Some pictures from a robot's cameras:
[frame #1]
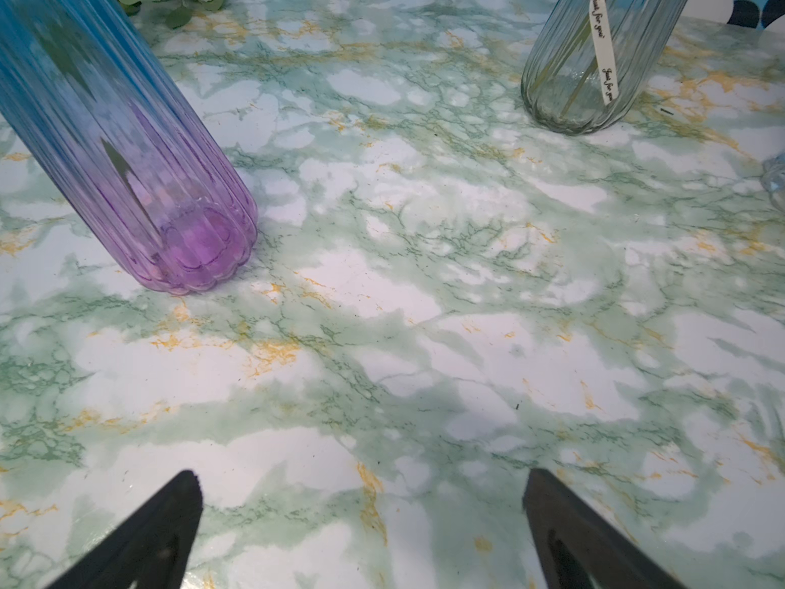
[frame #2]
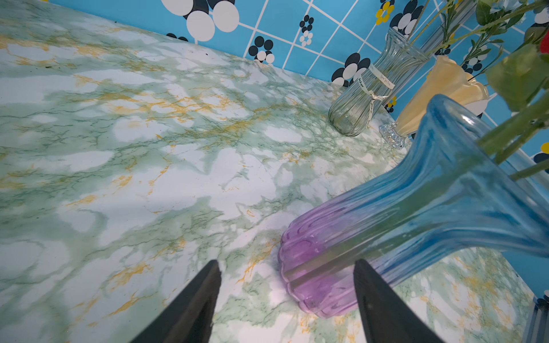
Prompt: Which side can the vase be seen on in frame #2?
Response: Right

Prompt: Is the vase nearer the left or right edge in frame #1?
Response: Left

